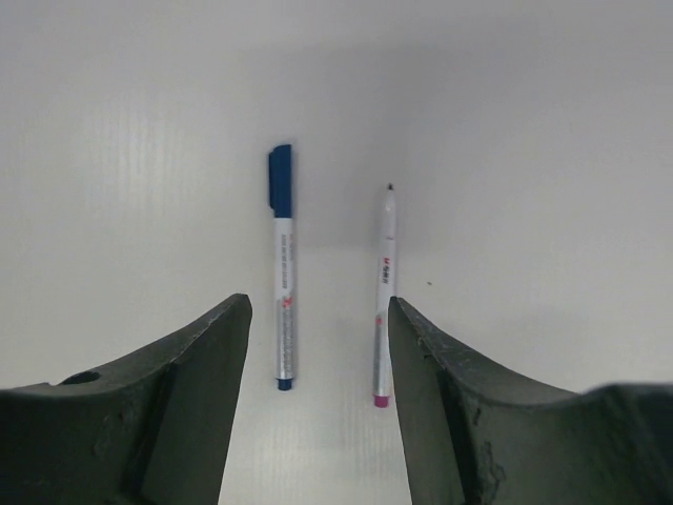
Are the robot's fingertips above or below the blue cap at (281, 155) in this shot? The robot's fingertips appear below the blue cap at (281, 155) in the shot.
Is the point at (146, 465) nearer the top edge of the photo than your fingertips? No.
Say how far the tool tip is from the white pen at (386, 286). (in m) Around 0.102 m, I'd say.
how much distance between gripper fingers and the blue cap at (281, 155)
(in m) 0.119 m from the fingertips.
